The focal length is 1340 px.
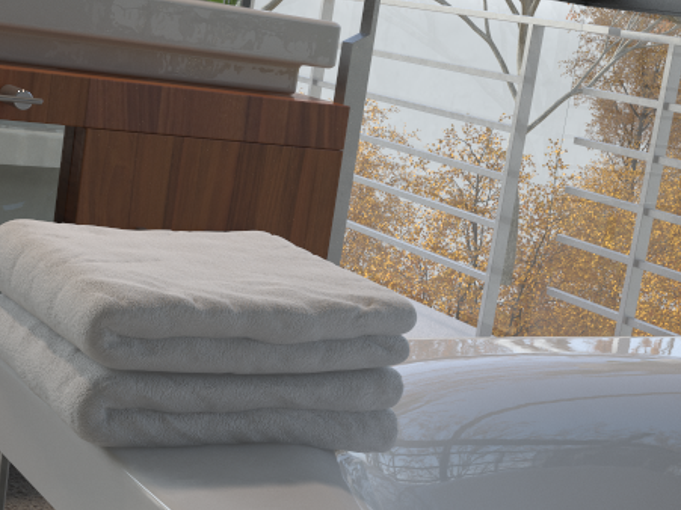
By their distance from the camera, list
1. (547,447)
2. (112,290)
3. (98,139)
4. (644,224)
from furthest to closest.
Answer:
(644,224) > (98,139) > (547,447) > (112,290)

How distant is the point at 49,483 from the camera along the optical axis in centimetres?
116

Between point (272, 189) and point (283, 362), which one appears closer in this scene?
point (283, 362)

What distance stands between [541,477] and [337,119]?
1.12 metres

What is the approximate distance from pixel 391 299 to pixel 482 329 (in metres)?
7.29

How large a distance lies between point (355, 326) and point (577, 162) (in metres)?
4.91

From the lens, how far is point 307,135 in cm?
245

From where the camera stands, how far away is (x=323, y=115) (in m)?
2.46

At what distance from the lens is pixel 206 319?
1.07 meters

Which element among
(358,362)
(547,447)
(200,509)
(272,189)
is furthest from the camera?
(272,189)

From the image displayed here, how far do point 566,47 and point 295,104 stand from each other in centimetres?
379

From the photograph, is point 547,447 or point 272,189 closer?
point 547,447

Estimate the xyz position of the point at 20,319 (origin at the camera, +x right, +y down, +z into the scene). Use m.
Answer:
(-0.29, 0.06, 1.21)

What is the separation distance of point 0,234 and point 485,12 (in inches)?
297

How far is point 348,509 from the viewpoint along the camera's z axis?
102 centimetres

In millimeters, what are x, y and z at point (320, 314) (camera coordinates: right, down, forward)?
(-16, 50, 1121)

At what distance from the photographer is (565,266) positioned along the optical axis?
56326 millimetres

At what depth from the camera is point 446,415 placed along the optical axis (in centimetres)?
142

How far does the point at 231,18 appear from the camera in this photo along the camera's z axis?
2380 mm

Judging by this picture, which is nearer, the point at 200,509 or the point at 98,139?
the point at 200,509

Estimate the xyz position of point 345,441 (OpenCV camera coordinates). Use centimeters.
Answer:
(0, 16, 117)

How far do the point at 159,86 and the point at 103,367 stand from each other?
1265 millimetres

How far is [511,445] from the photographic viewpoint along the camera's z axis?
1.47 m
